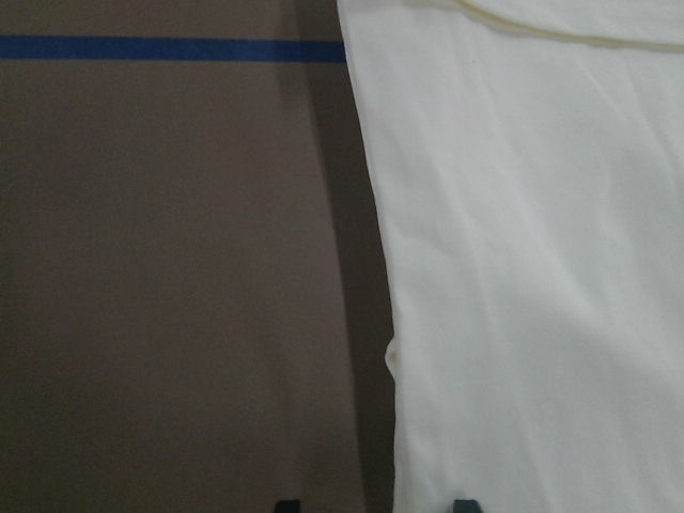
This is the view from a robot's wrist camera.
Q1. Tell me the distance from the camera to pixel (297, 228). (in centimetres)
A1. 18.0 centimeters

Q2. How far away from the viewer does pixel (531, 86) sit in centimetres?
A2. 20.8 centimeters

Q3. Straight-line distance, pixel (252, 86) to pixel (525, 79) in centimetres?
A3. 11.3 centimeters

Q4. Can you tell me which is farther away, pixel (525, 79) or pixel (669, 453)?
A4. pixel (525, 79)

Q5. How far is pixel (297, 228) from pixel (544, 264) in centimetres?
A5. 9.3 centimeters

